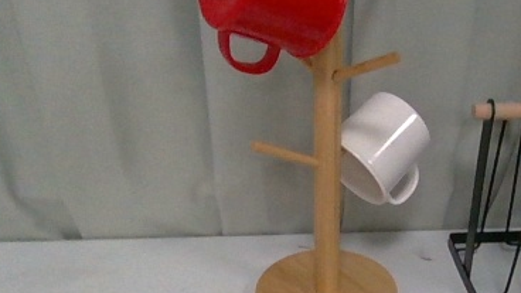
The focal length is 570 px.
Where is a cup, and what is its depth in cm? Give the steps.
Pixel: (384, 136)
Edge pixels: (368, 202), (394, 96)
Apparent span = √((394 - 368)² + (202 - 96)²) = 109 px
True span ≈ 9.0 cm
Depth = focal length · true span / apparent span = 570 · 9.0 / 109 = 47.1 cm
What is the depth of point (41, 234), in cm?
57.1
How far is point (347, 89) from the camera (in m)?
0.491
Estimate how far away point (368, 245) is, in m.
0.583
